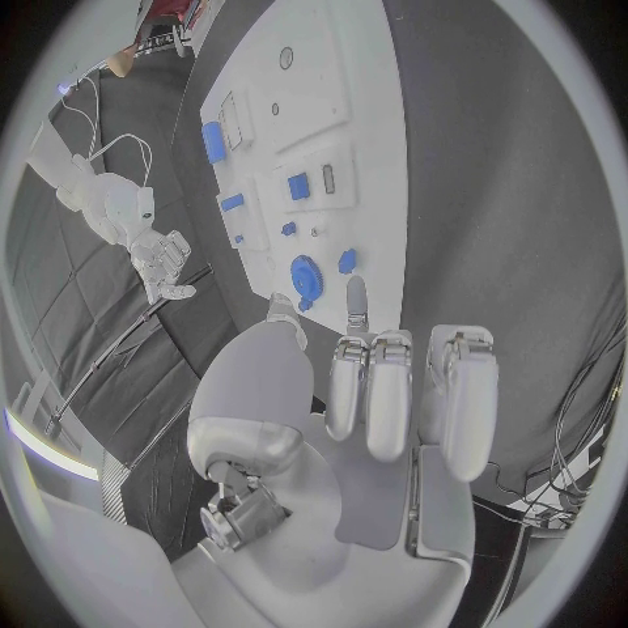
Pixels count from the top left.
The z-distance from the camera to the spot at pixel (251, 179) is 24 centimetres.
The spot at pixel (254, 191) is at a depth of 25 centimetres.
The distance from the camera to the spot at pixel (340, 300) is 25 centimetres.
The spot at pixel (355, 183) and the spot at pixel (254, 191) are 18 centimetres apart.
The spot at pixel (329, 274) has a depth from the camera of 24 centimetres.
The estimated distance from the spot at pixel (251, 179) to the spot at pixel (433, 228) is 26 centimetres.
